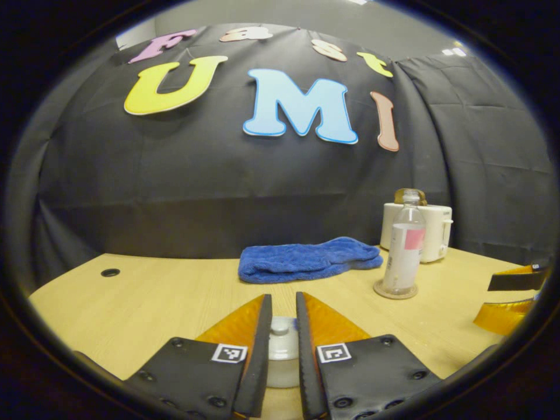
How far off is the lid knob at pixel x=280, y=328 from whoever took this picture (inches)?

About 3.5 inches.

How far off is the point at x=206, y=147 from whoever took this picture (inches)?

About 17.6 inches.

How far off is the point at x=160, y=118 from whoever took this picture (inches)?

About 15.8 inches.

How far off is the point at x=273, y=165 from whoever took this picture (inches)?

About 19.5 inches.

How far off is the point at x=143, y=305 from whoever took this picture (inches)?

About 7.9 inches.

